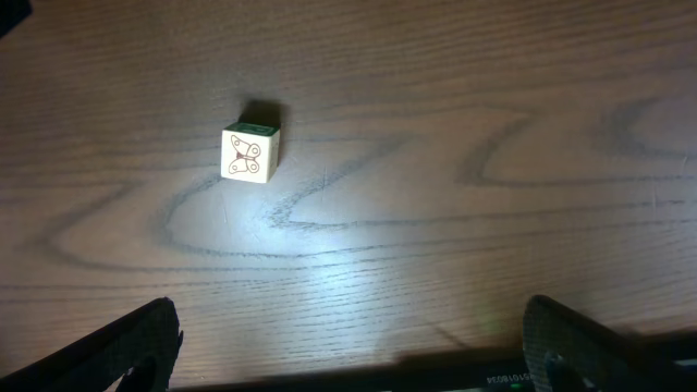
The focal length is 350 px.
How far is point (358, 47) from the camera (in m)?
0.22
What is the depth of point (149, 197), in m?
0.26
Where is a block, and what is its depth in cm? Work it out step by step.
Position in the image: (251, 139)
Edges: (246, 181), (252, 124)
Size in pixels = sqrt((252 - 246)^2 + (181 - 124)^2) = 57 px
Actual size: about 3.6 cm
Distance from the camera = focal length * actual size / size in pixels = 350 * 3.6 / 57 = 22.1 cm
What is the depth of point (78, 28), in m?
0.22
